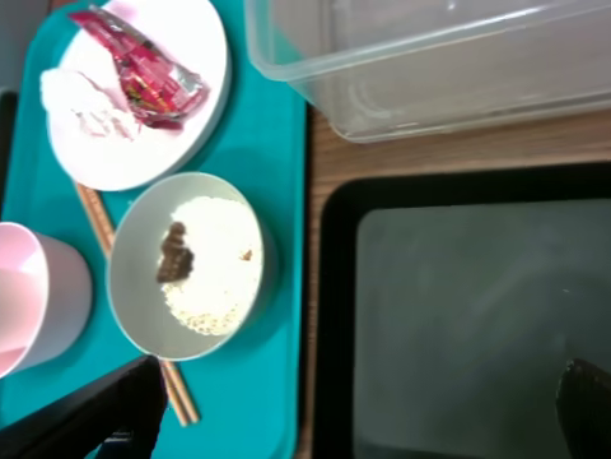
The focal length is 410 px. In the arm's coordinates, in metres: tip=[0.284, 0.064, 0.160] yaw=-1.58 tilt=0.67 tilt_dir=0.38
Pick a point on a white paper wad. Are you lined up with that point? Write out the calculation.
White paper wad: at (77, 94)
Going straight down, the gripper lands at: (439, 333)
Gap right in the picture ≈ -0.281 m
Gap up in the picture ≈ 0.183 m
Picture right, in the arm's axes = (cos(yaw), sin(yaw)) = (cos(-1.58), sin(-1.58)) = (-0.009, -1.000)
Picture up, in the arm's axes = (-sin(yaw), cos(yaw)) = (1.000, -0.009)
Move = gap right × picture right + gap up × picture up = -0.281 × (-0.009, -1.000) + 0.183 × (1.000, -0.009) = (0.186, 0.279) m
Goal = tip + move = (0.284, 0.064) + (0.186, 0.279) = (0.470, 0.343) m
Length of the move = √(0.186² + 0.279²) = 0.335 m
Lined up (within 0.02 m)? 0.335 ≥ 0.02, so no
